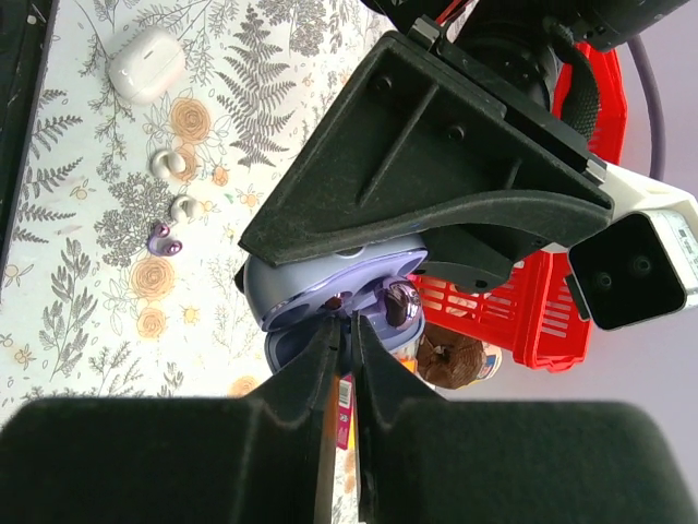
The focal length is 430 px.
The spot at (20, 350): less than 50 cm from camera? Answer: Yes
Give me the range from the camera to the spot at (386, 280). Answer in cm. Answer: 14.7 cm
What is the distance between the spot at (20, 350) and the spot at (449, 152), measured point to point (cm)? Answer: 33.8 cm
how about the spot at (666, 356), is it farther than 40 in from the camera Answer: No
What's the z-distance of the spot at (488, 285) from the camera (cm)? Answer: 20.0 cm
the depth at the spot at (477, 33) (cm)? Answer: 19.4 cm
